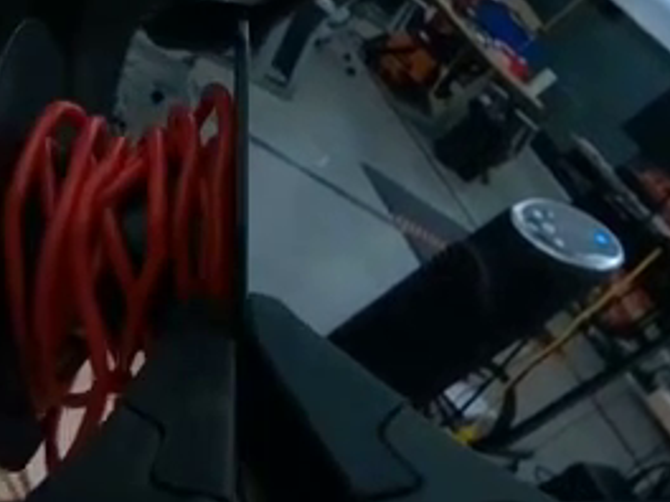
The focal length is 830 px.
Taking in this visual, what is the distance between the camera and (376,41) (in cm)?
513.5

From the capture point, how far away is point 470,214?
5.145 m

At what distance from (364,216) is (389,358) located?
10.180 ft

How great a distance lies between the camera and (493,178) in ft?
17.240

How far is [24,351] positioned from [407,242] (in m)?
4.177

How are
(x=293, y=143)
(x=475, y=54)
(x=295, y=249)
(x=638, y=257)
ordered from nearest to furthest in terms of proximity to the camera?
1. (x=638, y=257)
2. (x=295, y=249)
3. (x=293, y=143)
4. (x=475, y=54)

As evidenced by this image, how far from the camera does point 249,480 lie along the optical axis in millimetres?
91

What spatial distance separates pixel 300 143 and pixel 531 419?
180.6cm

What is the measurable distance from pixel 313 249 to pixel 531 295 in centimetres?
241.0

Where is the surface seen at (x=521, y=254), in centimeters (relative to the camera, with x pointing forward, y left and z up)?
(96.6, -19.6, -0.2)

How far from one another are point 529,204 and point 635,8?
4.380 m

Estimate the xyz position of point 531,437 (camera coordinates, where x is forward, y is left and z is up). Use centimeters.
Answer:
(293.4, -61.4, -60.3)

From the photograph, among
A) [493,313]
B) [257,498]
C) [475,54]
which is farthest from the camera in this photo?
[475,54]

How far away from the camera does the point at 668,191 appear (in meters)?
2.604

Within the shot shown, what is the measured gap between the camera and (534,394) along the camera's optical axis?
2.963 m

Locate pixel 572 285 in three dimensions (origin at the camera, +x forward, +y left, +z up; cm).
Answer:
(97.6, -24.9, -3.5)

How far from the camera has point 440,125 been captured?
5158 millimetres

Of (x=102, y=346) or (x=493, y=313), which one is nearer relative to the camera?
(x=102, y=346)

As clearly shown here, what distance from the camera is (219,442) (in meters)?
0.067

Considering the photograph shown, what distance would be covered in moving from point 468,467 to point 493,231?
945 millimetres

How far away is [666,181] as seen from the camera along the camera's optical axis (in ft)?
8.621

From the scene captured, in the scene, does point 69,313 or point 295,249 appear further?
point 295,249

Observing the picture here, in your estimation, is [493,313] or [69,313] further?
[493,313]
